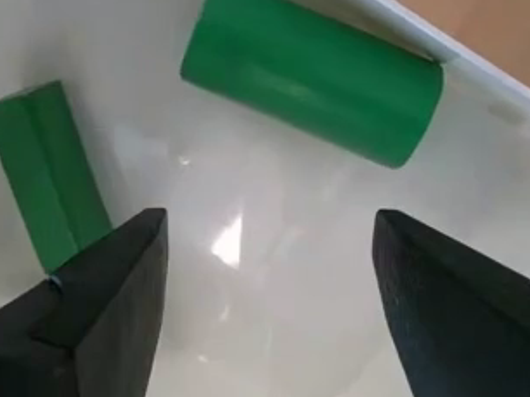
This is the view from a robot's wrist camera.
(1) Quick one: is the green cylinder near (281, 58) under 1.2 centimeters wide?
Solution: Nope
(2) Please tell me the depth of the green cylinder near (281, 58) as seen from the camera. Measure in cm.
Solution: 13.7 centimeters
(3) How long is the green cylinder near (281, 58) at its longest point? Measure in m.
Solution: 0.061 meters
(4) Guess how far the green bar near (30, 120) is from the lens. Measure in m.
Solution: 0.152 meters
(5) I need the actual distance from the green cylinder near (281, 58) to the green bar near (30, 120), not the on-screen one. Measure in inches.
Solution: 2.8 inches
